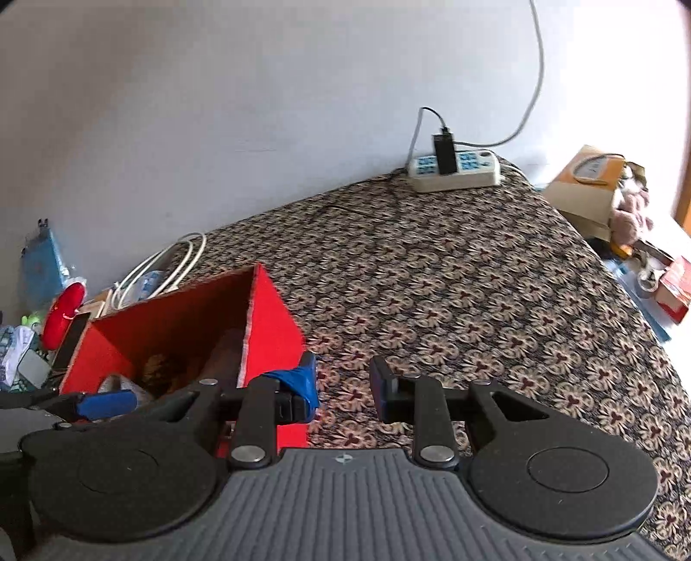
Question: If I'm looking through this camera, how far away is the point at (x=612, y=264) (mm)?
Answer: 446 millimeters.

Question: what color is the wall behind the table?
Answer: white, looks greyish in shade

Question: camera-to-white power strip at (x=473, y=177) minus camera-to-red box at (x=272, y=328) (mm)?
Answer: 208 millimeters.

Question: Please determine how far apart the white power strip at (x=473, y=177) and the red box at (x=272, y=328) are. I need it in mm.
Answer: 422 millimeters.

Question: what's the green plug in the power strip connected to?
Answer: The plug in the power strip is black, not green, and a cable runs from it.

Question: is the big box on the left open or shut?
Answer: open at the top

